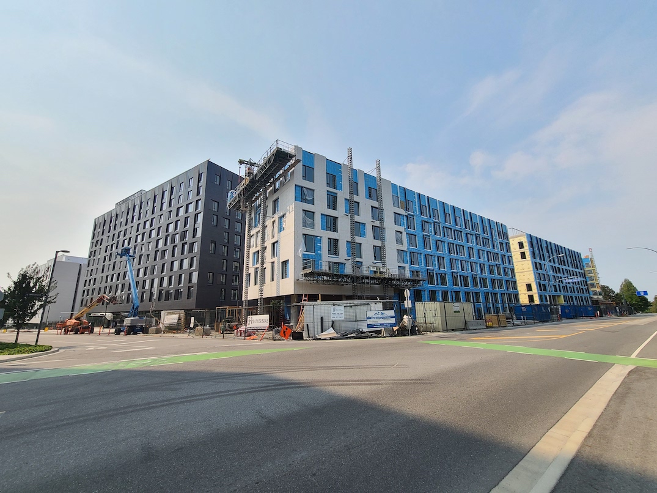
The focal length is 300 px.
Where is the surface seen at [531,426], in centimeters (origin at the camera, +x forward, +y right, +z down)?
(443, 304, 268)

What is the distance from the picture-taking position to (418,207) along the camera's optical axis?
47.6 meters

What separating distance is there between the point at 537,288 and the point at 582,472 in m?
79.3

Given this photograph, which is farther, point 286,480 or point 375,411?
point 375,411

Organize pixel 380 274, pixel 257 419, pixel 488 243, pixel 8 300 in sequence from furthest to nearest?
pixel 488 243 > pixel 380 274 > pixel 8 300 > pixel 257 419

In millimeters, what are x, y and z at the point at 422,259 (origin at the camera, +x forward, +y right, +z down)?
(45031, 14223, 1999)

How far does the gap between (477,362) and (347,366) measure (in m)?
4.19

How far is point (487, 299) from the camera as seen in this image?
53.8 metres

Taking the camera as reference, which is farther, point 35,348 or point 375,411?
point 35,348

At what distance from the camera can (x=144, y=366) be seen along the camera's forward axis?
33.2 feet

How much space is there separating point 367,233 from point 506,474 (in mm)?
35793

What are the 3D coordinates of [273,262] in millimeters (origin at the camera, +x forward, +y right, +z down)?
(35781, -6648, 1884)

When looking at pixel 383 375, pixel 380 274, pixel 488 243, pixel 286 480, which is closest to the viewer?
pixel 286 480

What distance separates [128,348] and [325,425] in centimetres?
1760

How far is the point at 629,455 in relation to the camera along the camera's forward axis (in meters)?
3.58

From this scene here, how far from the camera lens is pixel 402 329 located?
24375mm

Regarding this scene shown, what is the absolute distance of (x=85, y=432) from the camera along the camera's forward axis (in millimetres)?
4391

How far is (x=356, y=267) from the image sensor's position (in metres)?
35.4

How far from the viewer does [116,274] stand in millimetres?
67000

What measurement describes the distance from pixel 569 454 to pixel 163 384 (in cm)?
789

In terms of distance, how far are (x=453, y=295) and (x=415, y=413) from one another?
154ft

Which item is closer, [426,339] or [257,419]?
[257,419]

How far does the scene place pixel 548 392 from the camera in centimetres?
612
